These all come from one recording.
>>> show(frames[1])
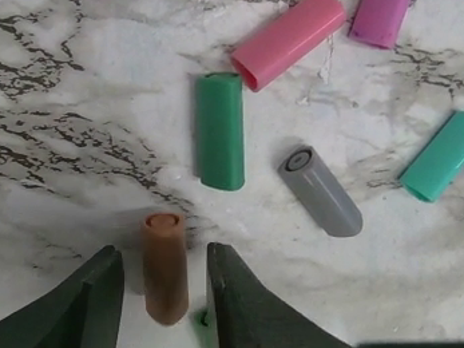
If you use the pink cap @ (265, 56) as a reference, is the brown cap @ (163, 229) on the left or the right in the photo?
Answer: left
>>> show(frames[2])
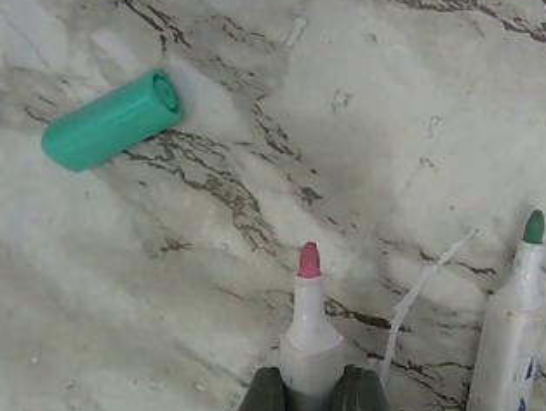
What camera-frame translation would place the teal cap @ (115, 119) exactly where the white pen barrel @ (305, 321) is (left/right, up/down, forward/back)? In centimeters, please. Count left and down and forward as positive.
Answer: -4.3, 4.3, -1.6
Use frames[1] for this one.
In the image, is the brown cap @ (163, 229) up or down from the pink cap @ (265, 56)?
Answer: down
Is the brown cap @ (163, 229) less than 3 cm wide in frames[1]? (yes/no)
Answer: Yes
